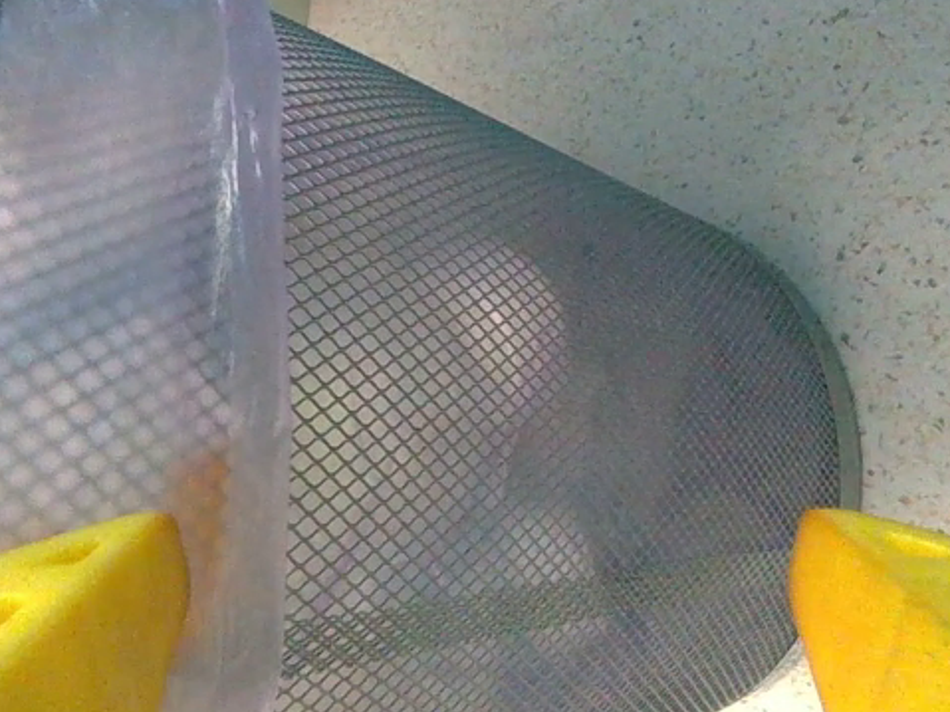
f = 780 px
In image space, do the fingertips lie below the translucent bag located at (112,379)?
yes
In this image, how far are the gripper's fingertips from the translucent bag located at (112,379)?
about 0.06 metres
